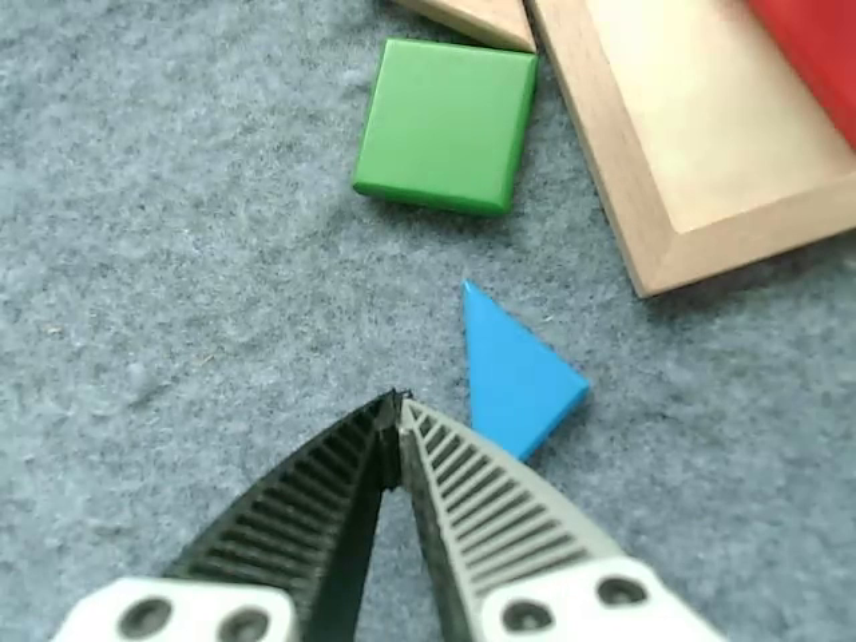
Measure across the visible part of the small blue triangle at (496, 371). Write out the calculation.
True size ~ 1.9 cm
Edge pixels: (470, 403), (529, 332)
Apparent size = sqrt((529 - 470)**2 + (403 - 332)**2) = 92 px
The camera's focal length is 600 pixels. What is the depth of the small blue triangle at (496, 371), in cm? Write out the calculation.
Depth = focal length * true size / apparent size = 600 * 1.9 / 92 = 12.4 cm
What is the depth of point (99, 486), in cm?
15.0
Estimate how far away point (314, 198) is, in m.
0.146
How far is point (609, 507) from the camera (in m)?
0.130
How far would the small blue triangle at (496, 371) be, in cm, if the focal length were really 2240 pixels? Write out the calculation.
Depth = focal length * true size / apparent size = 2240 * 1.9 / 92 = 46.3 cm
